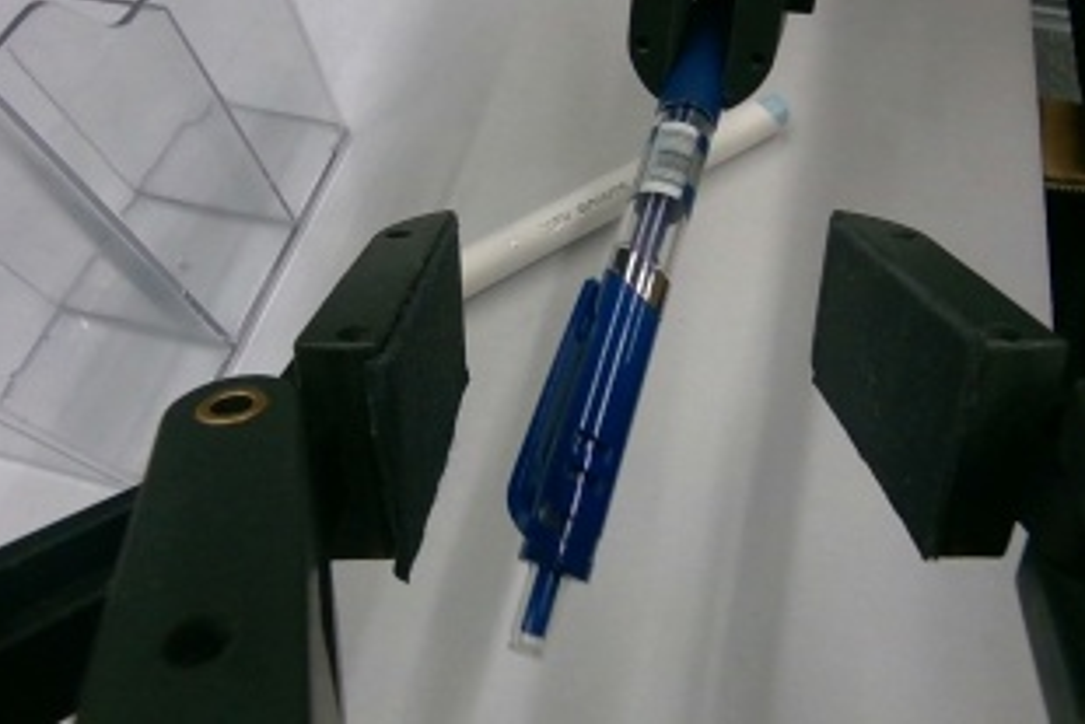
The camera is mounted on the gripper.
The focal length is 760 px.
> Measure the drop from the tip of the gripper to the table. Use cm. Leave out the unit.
8.7
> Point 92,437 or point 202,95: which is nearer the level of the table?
point 92,437
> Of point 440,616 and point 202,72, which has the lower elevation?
point 440,616
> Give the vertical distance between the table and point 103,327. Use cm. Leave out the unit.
4.7
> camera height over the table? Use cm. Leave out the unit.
18.5
